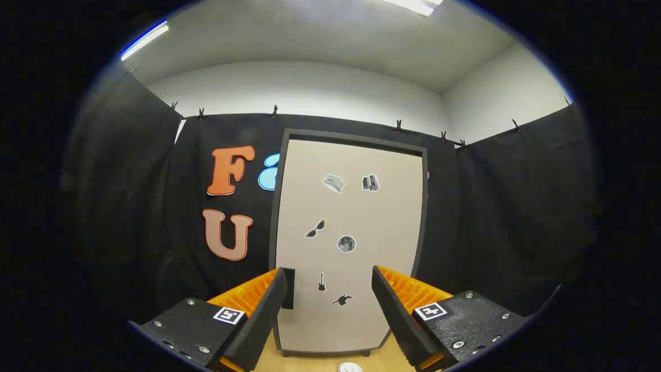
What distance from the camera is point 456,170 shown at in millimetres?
1081

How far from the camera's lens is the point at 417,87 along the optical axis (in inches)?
58.78

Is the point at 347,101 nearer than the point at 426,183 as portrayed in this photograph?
No

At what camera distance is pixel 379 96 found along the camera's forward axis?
136.6cm

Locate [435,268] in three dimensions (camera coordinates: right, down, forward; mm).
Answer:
(686, 602, 937)

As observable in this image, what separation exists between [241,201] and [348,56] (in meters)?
1.671

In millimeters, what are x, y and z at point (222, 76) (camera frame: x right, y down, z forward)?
(-989, -1176, 1170)

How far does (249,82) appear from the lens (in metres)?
1.196

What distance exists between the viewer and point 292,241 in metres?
0.359

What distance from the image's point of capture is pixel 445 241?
3.218 ft

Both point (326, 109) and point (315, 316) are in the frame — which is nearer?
point (315, 316)

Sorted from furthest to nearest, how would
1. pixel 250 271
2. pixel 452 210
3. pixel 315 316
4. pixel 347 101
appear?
pixel 347 101 → pixel 452 210 → pixel 250 271 → pixel 315 316

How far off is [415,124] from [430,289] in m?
1.575

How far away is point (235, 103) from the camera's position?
1.129 meters

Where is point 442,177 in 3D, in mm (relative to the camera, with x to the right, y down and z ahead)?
(747, -74, 1068)

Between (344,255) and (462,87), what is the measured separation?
1.997m

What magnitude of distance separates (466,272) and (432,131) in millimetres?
1299

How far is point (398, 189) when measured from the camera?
0.411 metres

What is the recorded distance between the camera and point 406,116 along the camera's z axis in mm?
1358

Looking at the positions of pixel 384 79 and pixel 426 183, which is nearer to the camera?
pixel 426 183

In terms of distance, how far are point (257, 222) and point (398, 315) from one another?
847 mm

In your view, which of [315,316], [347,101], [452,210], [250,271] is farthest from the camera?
[347,101]

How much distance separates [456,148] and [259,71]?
5.866 feet
